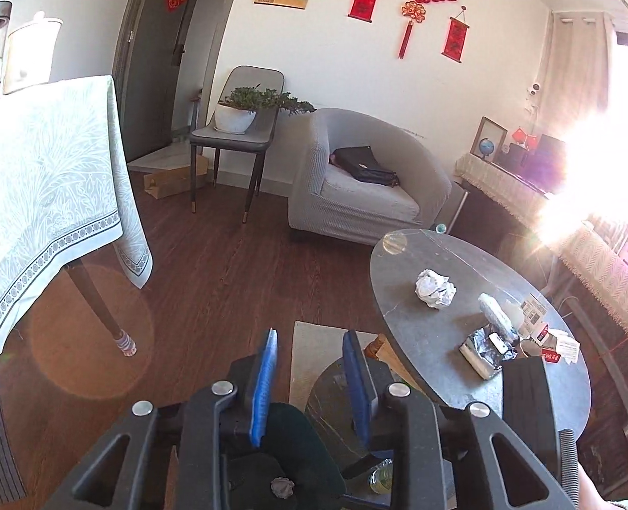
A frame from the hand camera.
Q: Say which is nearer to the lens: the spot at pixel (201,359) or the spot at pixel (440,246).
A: the spot at pixel (440,246)
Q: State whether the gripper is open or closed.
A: Open
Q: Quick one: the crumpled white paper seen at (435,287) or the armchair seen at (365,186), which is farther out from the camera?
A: the armchair
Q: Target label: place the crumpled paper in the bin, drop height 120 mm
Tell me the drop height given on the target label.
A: The drop height given is 120 mm.
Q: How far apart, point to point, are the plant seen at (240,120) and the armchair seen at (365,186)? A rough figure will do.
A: 72 cm
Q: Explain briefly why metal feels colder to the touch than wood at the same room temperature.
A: Metal conducts heat away from your skin faster than wood does, so it feels colder.
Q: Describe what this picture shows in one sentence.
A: A two-jawed gripper is held out in a bright living room with an armchair, a potted plant on a chair, a cloth-covered table and a grey table with crumpled wrappers and small packages on it.
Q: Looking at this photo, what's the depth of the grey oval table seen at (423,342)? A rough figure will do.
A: 27 cm
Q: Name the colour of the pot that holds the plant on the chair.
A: White
